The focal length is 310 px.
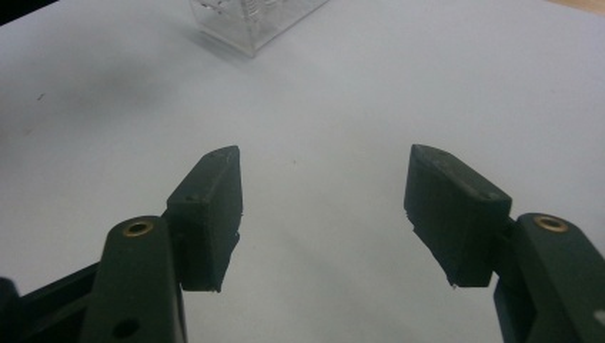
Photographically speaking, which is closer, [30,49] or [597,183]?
[597,183]

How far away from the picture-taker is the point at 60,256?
18.3 cm

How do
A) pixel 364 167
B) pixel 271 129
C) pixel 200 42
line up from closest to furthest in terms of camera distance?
pixel 364 167 < pixel 271 129 < pixel 200 42

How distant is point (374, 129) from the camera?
0.22 meters

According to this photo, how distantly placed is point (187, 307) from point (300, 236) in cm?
7.0

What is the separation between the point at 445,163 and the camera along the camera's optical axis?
0.287ft

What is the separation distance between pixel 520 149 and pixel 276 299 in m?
0.18

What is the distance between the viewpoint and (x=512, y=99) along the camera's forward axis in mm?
226

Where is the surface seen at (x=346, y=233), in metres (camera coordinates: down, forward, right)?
(0.036, 0.179, 0.025)

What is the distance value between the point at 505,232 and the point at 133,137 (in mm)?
239

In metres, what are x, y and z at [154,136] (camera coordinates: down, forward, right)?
(-0.026, 0.231, -0.110)

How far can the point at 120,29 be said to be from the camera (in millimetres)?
316

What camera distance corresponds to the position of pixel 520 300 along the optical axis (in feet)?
0.21

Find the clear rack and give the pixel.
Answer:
(257,22)

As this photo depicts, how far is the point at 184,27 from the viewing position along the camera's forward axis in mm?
309

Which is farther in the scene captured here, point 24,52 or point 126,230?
point 24,52

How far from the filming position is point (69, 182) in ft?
0.70

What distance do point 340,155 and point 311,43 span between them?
0.13m
